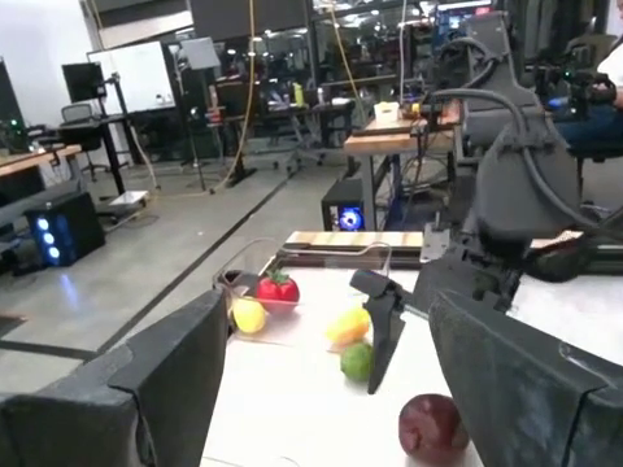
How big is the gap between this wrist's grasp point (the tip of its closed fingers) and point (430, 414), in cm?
35.6

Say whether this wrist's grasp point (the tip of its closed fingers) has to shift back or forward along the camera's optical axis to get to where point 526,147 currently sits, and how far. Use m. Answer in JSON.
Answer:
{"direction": "forward", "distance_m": 0.173}

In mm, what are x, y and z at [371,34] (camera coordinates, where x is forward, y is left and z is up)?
(4271, -601, 2007)

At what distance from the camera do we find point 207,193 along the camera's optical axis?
455.9 cm

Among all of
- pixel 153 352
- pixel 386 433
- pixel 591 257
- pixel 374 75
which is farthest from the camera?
pixel 374 75

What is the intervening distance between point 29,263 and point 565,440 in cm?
387.5

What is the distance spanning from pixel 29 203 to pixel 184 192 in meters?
1.806

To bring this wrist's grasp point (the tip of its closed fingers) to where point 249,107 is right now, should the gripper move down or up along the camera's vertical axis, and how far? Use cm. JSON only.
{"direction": "up", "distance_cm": 127.8}

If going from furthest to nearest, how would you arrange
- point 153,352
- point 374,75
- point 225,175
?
point 225,175
point 374,75
point 153,352

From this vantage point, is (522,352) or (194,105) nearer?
(522,352)

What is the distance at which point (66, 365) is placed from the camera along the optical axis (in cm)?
201.3

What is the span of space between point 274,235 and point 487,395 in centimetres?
320.7

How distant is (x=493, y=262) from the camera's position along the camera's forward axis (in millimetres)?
339

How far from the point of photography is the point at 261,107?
4.326 meters

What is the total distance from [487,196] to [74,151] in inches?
146.93

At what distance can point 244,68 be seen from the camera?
450.7 centimetres

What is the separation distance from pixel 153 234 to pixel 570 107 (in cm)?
312.7

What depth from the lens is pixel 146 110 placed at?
15.464ft

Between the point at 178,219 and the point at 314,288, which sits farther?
the point at 178,219

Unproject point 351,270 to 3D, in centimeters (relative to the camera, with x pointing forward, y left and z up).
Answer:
(84.1, -7.7, -7.4)

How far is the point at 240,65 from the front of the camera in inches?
178.30

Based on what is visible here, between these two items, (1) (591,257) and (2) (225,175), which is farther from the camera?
(2) (225,175)

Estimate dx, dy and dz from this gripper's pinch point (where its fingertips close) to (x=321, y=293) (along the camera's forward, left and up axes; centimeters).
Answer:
(65.5, -1.2, -8.9)

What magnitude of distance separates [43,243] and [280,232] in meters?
1.848

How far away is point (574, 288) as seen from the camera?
0.691 meters

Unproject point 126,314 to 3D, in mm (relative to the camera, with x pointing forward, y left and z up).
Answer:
(2409, 1091, -478)

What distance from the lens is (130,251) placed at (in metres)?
3.321
